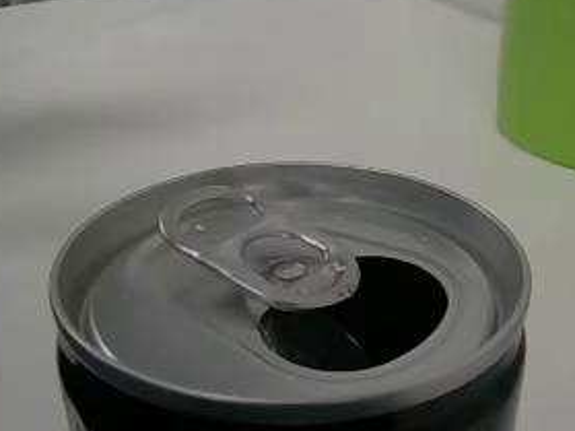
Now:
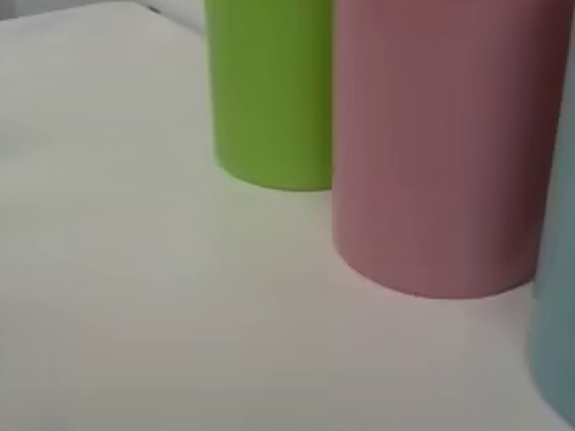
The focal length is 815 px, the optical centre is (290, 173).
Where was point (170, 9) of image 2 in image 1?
out of view
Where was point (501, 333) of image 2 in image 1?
out of view
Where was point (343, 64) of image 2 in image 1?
out of view
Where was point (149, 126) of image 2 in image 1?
[401, 92]
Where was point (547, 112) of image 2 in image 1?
out of view
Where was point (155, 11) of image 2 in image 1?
out of view
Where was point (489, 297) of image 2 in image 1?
out of view
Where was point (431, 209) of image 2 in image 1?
out of view
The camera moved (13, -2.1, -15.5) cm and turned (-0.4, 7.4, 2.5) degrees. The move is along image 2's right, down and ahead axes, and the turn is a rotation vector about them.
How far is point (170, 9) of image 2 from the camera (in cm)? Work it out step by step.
Match in image 1: out of view, so can't triangulate
Estimated depth ≈ 104.1 cm
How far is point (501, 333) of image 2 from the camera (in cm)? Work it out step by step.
Match in image 1: out of view, so can't triangulate
Estimated depth ≈ 48.7 cm
